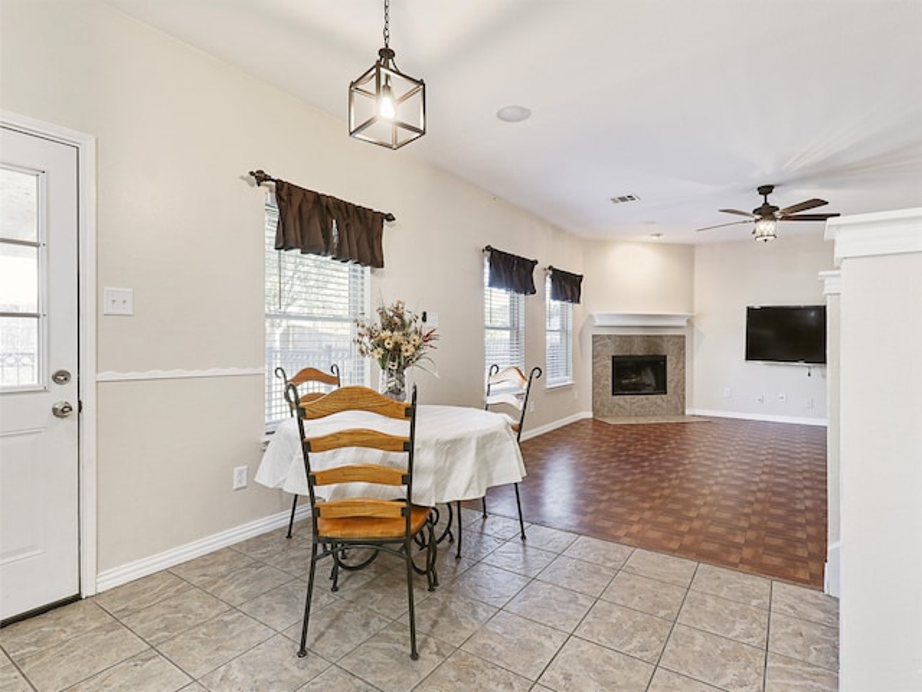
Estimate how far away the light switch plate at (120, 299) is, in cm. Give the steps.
Edge pixels: (102, 301), (133, 301)
Physical span ~ 14.6 cm
Span in pixels = 133 - 102 = 31 px
Focal length ~ 470 px
Depth = focal length * physical span / span in pixels = 470 * 14.6 / 31 = 221.4 cm
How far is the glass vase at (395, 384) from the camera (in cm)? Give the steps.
Edge pixels: (394, 368), (394, 399)
Physical span ~ 17.5 cm
Span in pixels = 399 - 368 = 31 px
Depth = focal length * physical span / span in pixels = 470 * 17.5 / 31 = 265.3 cm
